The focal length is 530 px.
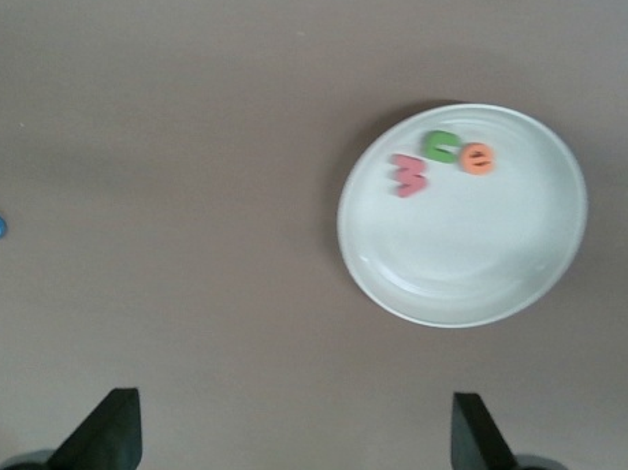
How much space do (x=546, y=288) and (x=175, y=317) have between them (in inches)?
13.25

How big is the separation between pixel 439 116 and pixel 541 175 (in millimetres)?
99

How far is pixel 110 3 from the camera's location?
39.2cm

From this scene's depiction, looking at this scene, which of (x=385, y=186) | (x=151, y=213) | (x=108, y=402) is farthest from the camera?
(x=151, y=213)

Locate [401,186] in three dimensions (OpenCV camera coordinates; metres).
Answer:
(0.072, -0.040, 0.432)

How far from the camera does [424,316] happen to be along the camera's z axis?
47.2 cm

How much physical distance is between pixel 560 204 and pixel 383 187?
0.146 meters

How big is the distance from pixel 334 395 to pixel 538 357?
203 mm

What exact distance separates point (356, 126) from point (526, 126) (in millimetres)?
132

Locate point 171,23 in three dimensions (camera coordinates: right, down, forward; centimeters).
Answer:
(-10.7, -16.0, 39.6)

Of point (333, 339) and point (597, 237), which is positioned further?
point (333, 339)

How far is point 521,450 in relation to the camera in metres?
0.556

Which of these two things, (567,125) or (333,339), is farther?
(333,339)

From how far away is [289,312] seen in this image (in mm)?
500

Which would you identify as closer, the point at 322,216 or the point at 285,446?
the point at 322,216

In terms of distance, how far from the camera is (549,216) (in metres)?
0.433

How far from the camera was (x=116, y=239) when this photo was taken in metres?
0.477

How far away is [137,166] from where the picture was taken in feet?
1.463

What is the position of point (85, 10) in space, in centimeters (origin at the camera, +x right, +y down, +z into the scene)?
(-17.2, -16.9, 39.5)

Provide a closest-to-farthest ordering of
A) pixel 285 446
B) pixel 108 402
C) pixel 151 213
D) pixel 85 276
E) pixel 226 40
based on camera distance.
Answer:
pixel 108 402 < pixel 226 40 < pixel 151 213 < pixel 85 276 < pixel 285 446

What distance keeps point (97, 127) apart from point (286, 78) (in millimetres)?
160

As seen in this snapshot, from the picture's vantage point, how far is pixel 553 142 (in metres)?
0.398

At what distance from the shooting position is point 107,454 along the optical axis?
132mm
